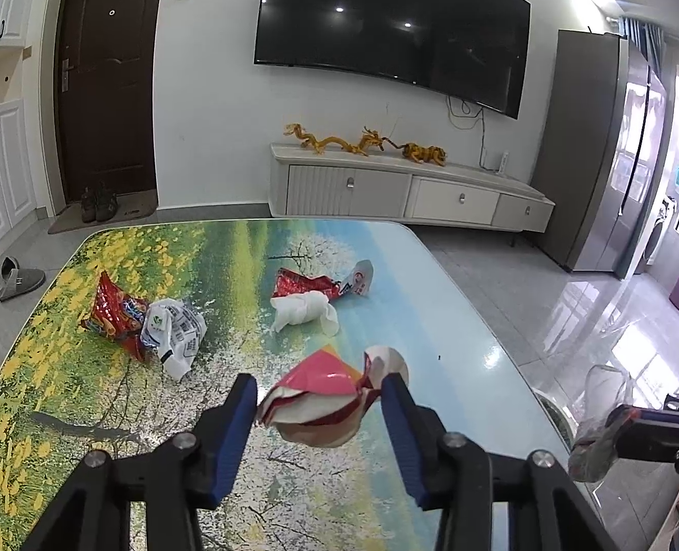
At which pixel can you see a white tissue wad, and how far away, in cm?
(304, 312), 31.1 cm

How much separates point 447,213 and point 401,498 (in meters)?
1.625

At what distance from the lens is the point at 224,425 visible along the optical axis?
84mm

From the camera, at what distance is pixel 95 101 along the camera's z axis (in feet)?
4.685

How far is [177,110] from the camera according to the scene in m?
1.224

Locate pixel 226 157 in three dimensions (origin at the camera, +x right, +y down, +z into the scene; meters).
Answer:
(-0.554, -0.602, 1.432)

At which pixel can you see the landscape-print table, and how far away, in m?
[274,496], 0.172 m

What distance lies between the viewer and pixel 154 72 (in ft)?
3.538

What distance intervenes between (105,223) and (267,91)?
119.8cm

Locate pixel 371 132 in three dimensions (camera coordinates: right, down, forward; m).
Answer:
(0.165, -0.717, 1.450)

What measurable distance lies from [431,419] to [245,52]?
5.255 feet

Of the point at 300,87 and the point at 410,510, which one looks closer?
the point at 410,510

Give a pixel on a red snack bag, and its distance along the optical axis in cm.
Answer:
(115, 312), 23.8 cm

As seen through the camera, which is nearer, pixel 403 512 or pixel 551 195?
pixel 403 512

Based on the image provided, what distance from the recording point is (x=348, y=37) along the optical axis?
118.0 cm

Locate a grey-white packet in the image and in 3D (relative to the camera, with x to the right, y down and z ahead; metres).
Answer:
(359, 281), at (0.024, 0.007, 0.374)

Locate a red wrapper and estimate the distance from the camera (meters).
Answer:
[302, 283], 0.348 meters

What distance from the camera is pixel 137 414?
20.1 cm

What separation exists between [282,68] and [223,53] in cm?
29.3

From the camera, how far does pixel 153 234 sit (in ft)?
1.475

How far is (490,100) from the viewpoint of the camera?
59.79 inches

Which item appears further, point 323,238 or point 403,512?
point 323,238
